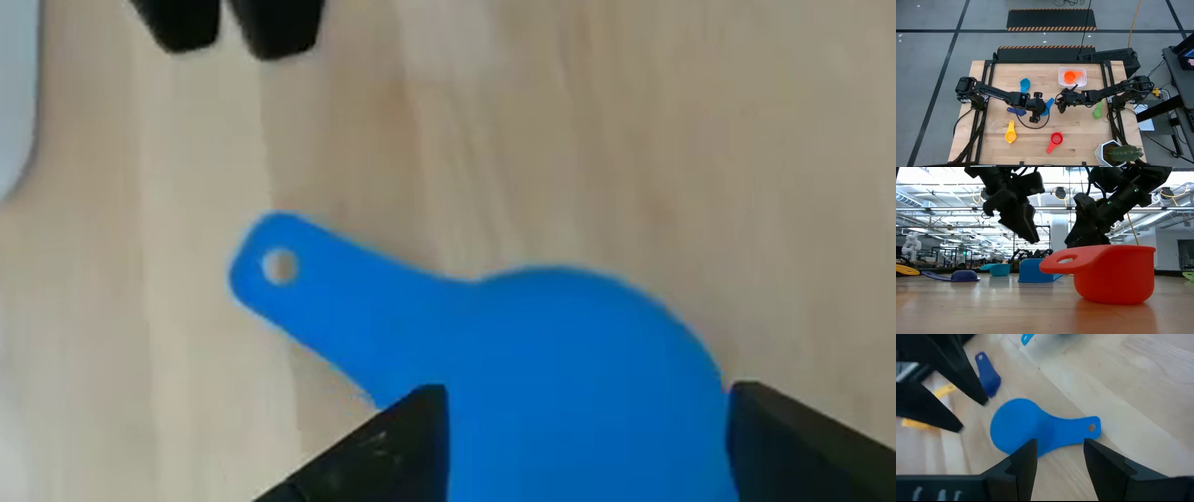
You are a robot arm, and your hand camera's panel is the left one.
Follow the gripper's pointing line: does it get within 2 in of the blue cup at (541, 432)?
yes
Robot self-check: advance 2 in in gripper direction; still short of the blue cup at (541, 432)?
no
